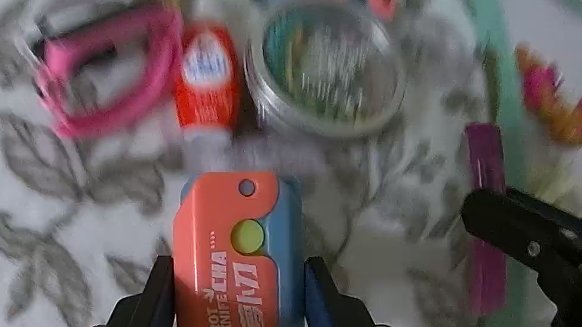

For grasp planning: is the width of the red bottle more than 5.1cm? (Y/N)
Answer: N
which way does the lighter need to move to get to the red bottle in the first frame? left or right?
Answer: left
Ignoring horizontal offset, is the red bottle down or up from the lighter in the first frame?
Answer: up
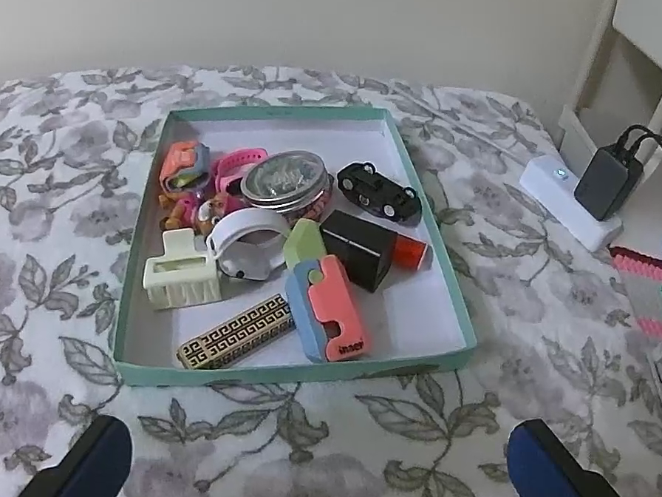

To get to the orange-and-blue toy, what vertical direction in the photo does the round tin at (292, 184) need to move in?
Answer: down
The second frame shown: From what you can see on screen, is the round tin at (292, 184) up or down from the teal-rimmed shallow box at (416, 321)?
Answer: up
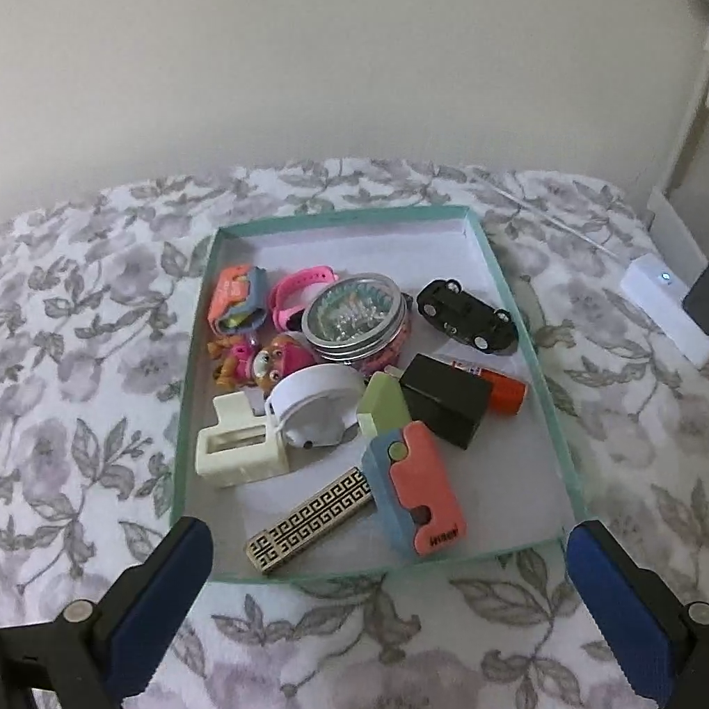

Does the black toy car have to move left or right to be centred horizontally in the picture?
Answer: left
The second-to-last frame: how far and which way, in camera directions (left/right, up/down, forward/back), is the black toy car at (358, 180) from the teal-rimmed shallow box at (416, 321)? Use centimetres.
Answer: left 3.7cm / up 11.5cm / forward 5.4cm
